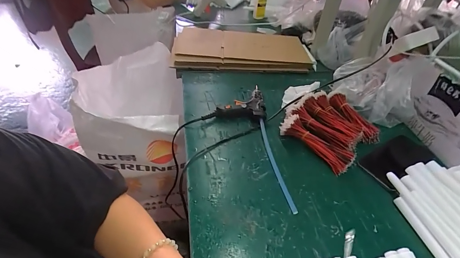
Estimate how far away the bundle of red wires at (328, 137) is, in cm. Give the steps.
Opposite edges: (290, 105), (350, 165)
Real span ≈ 17.9 cm
Apparent span = √((350 − 290)² + (165 − 105)²) = 85 px
Focal length ≈ 240 px
Distance from the camera = focal length × real span ÷ apparent span = 240 × 17.9 ÷ 85 = 50.5 cm
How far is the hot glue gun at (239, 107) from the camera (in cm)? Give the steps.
Opposite edges: (212, 116), (260, 91)
Real span ≈ 12.1 cm
Apparent span = √((260 − 212)² + (116 − 91)²) = 54 px
Distance from the camera = focal length × real span ÷ apparent span = 240 × 12.1 ÷ 54 = 53.8 cm
